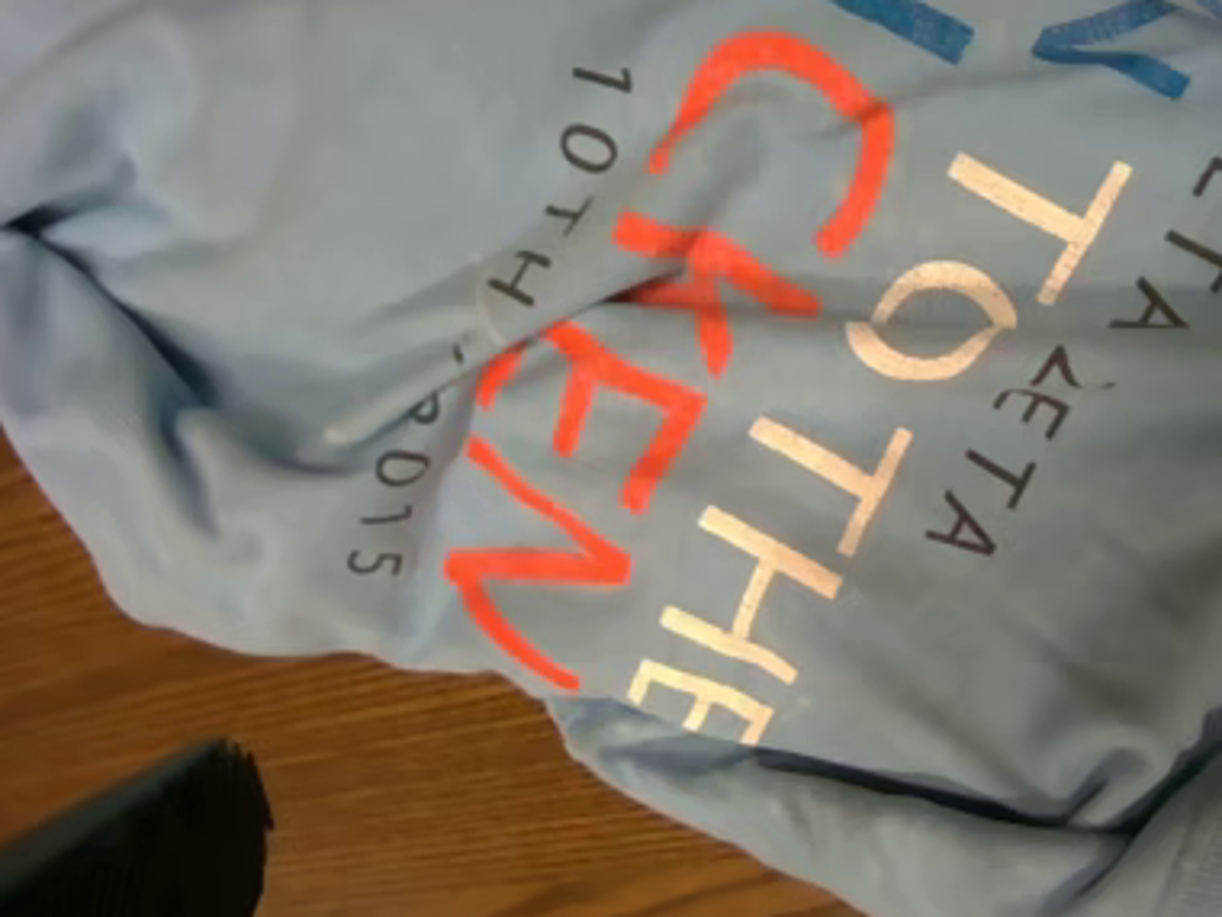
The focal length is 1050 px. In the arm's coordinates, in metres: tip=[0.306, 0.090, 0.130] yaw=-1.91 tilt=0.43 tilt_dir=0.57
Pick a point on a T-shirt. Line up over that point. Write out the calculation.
T-shirt: pixel (927, 307)
Spot straight below the gripper: (976, 473)
Offset right in the picture ≈ -0.012 m
Offset up in the picture ≈ 0.036 m
Picture right, in the arm's axes = (cos(yaw), sin(yaw)) = (cos(-1.91), sin(-1.91)) = (-0.333, -0.943)
Picture up, in the arm's axes = (-sin(yaw), cos(yaw)) = (0.943, -0.333)
Move = offset right × picture right + offset up × picture up = -0.012 × (-0.333, -0.943) + 0.036 × (0.943, -0.333) = (0.038, -0.001) m
New position = tip + move = (0.306, 0.090) + (0.038, -0.001) = (0.344, 0.089) m
Length of the move = √(0.038² + (-0.001)²) = 0.038 m
Lined up before the move (within 0.02 m)? 0.038 ≥ 0.02, so no
